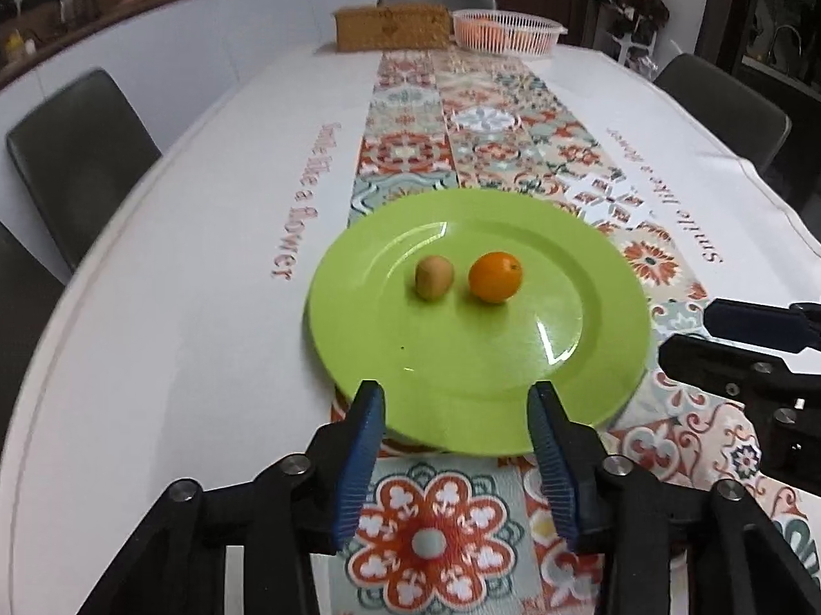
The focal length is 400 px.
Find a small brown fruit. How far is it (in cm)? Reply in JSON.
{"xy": [434, 278], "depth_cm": 25.0}
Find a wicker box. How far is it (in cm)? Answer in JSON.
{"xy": [389, 28], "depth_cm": 71.5}
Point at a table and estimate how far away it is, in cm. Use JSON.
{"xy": [170, 336], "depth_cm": 22.9}
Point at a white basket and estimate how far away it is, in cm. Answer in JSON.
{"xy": [507, 33], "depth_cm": 71.6}
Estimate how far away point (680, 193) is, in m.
0.396
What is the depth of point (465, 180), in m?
0.373
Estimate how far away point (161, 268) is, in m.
0.274
